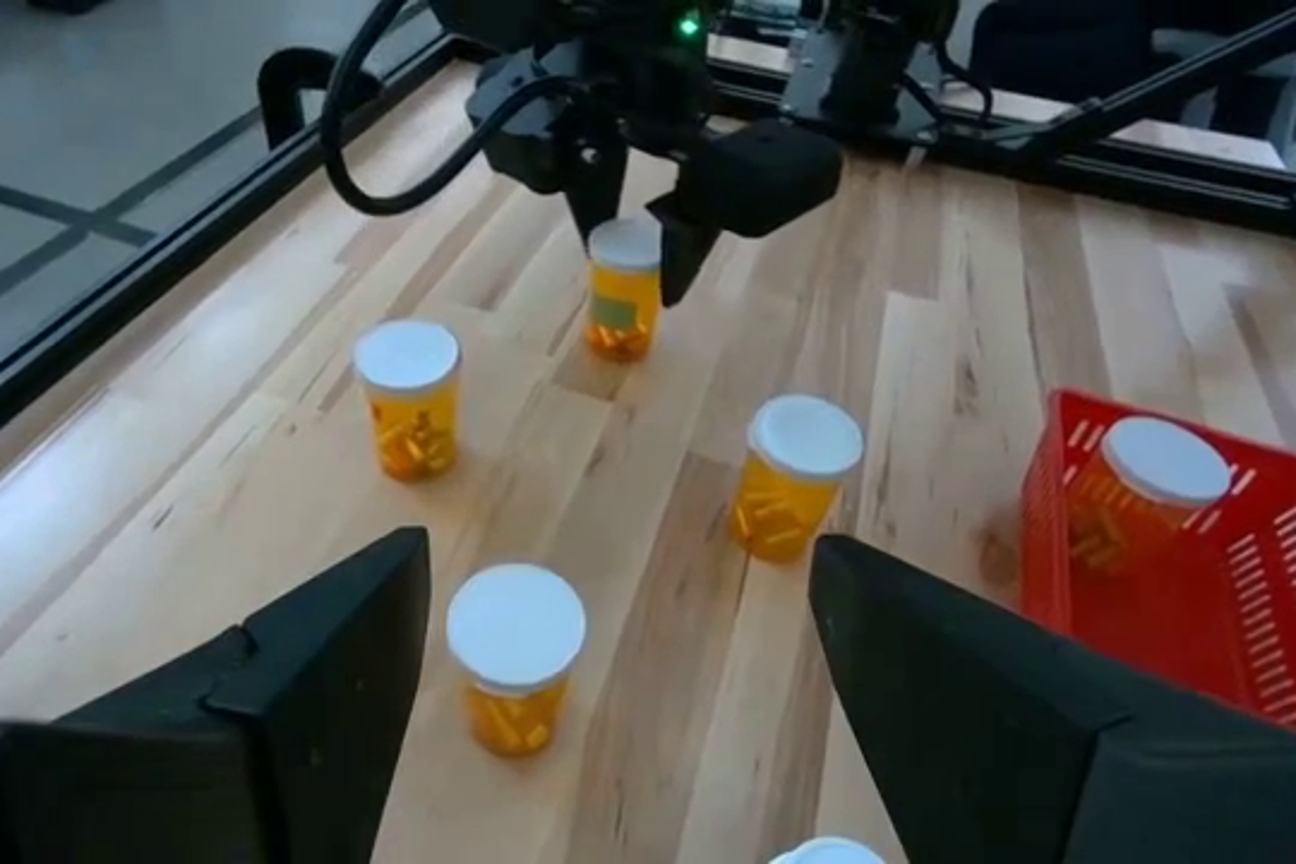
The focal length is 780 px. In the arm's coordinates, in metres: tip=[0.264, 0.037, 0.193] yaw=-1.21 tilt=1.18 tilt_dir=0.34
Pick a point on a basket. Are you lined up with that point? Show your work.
Basket: pixel (1206, 613)
Where the gripper would land if lowered straight down: below the picture
Offset right in the picture ~ 0.288 m
Offset up in the picture ~ 0.134 m
Picture right, in the arm's axes = (cos(yaw), sin(yaw)) = (cos(-1.21), sin(-1.21)) = (0.353, -0.936)
Picture up, in the arm's axes = (-sin(yaw), cos(yaw)) = (0.936, 0.353)
Move = offset right * picture right + offset up * picture up = 0.288 * (0.353, -0.936) + 0.134 * (0.936, 0.353) = (0.227, -0.222) m
Goal = tip + move = (0.264, 0.037) + (0.227, -0.222) = (0.491, -0.185) m
Distance to move = sqrt(0.227**2 + (-0.222)**2) = 0.318 m
Lined up (within 0.02 m)? 0.318 >= 0.02, so no
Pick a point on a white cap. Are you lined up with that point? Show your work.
White cap: pixel (517, 622)
Where the gripper would land if lowered straight down: below the picture
Offset right in the picture ~ -0.019 m
Offset up in the picture ~ 0.075 m
Picture right, in the arm's axes = (cos(yaw), sin(yaw)) = (cos(-1.21), sin(-1.21)) = (0.353, -0.936)
Picture up, in the arm's axes = (-sin(yaw), cos(yaw)) = (0.936, 0.353)
Move = offset right * picture right + offset up * picture up = -0.019 * (0.353, -0.936) + 0.075 * (0.936, 0.353) = (0.063, 0.044) m
Goal = tip + move = (0.264, 0.037) + (0.063, 0.044) = (0.327, 0.081) m
Distance to move = sqrt(0.063**2 + 0.044**2) = 0.077 m
Lined up (within 0.02 m)? 0.077 >= 0.02, so no
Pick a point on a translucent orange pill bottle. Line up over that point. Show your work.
Translucent orange pill bottle: pixel (409, 349)
Where the gripper would land if lowered straight down: below the picture
Offset right in the picture ~ -0.071 m
Offset up in the picture ~ 0.205 m
Picture right, in the arm's axes = (cos(yaw), sin(yaw)) = (cos(-1.21), sin(-1.21)) = (0.353, -0.936)
Picture up, in the arm's axes = (-sin(yaw), cos(yaw)) = (0.936, 0.353)
Move = offset right * picture right + offset up * picture up = -0.071 * (0.353, -0.936) + 0.205 * (0.936, 0.353) = (0.167, 0.139) m
Goal = tip + move = (0.264, 0.037) + (0.167, 0.139) = (0.431, 0.176) m
Distance to move = sqrt(0.167**2 + 0.139**2) = 0.217 m
Lined up before moving (within 0.02 m)? 0.217 >= 0.02, so no
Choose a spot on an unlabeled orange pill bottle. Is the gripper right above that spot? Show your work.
Unlabeled orange pill bottle: pixel (805, 433)
Where the gripper would land if lowered straight down: below the picture
Offset right in the picture ~ 0.094 m
Offset up in the picture ~ 0.168 m
Picture right, in the arm's axes = (cos(yaw), sin(yaw)) = (cos(-1.21), sin(-1.21)) = (0.353, -0.936)
Picture up, in the arm's axes = (-sin(yaw), cos(yaw)) = (0.936, 0.353)
Move = offset right * picture right + offset up * picture up = 0.094 * (0.353, -0.936) + 0.168 * (0.936, 0.353) = (0.190, -0.029) m
Goal = tip + move = (0.264, 0.037) + (0.190, -0.029) = (0.454, 0.008) m
Distance to move = sqrt(0.190**2 + (-0.029)**2) = 0.192 m
Lined up (within 0.02 m)? 0.192 >= 0.02, so no
